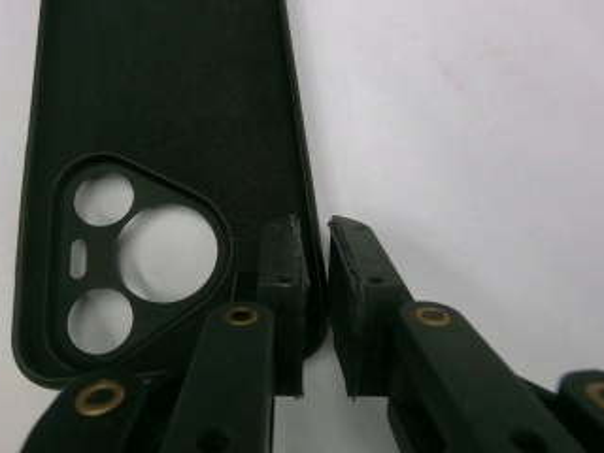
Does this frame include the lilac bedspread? No
